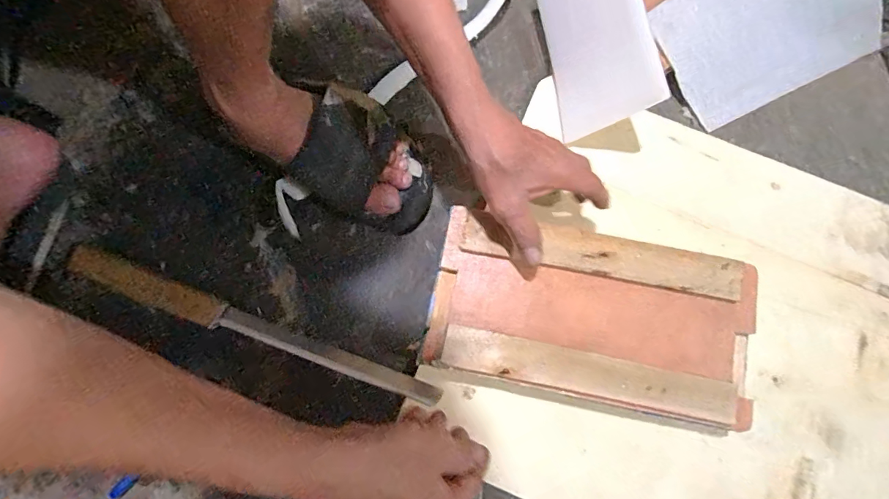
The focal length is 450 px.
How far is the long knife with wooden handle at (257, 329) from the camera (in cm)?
44.9
